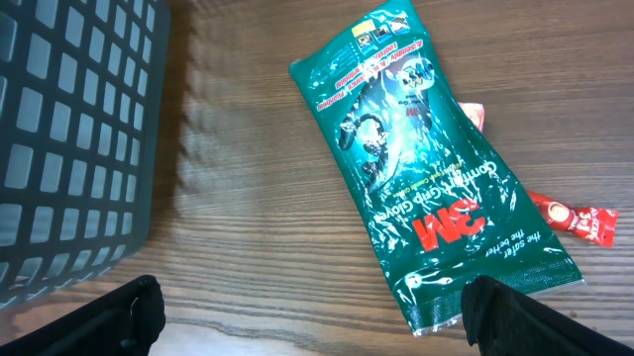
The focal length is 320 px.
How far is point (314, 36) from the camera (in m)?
0.364
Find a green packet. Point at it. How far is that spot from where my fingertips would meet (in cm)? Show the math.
Where the fingertips would meet: pixel (314, 292), depth ≈ 9.5 cm
Green packet: pixel (416, 169), depth ≈ 28.9 cm
Ahead = object depth − fingertip depth = 28.9 − 9.5 = 19.4 cm
Right of the fingertips ≈ 8.9 cm
Down from the fingertips ≈ -4.2 cm
Distance = √(ahead² + right² + down²) = √(19.4² + 8.9² + (-4.2)²) = 21.8 cm
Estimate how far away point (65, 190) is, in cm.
23.0
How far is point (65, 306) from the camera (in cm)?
35.6
